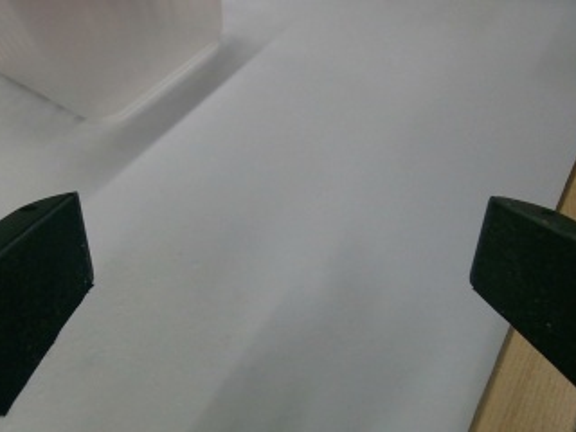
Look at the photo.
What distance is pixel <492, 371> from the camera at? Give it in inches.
5.9 in.
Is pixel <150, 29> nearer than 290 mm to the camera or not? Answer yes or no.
Yes.
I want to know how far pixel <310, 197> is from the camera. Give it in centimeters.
20.1 cm.
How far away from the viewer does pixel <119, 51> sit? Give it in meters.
0.220 m.
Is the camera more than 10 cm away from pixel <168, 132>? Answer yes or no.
Yes.
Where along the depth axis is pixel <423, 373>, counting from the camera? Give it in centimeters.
14.9 cm.
